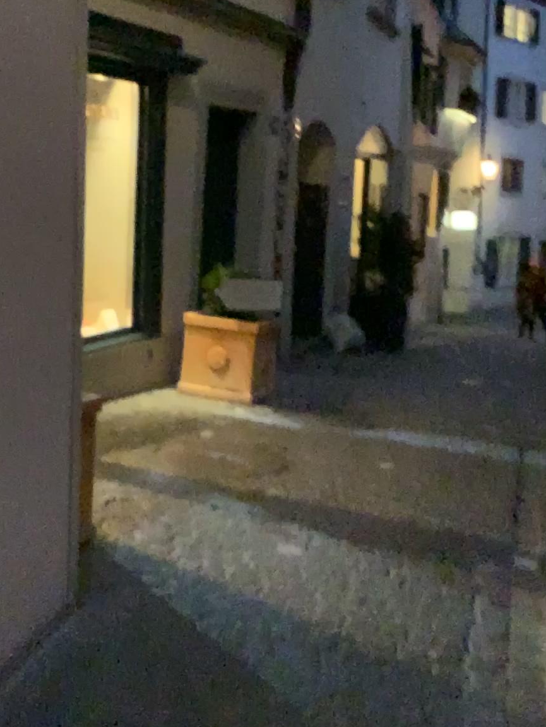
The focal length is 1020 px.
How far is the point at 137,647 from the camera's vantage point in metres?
2.94

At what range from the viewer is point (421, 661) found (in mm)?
3045

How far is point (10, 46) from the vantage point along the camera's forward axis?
246 centimetres

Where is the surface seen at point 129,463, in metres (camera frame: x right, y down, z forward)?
(-0.67, 0.46, 4.76)

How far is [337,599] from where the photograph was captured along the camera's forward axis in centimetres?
343

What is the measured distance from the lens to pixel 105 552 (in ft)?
12.0

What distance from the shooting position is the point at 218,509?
13.8 feet

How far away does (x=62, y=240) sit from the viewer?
2686mm

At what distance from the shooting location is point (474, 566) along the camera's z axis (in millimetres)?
3885

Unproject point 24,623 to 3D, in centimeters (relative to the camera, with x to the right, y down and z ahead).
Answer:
(-69, 71, 284)

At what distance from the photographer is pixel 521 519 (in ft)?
14.6
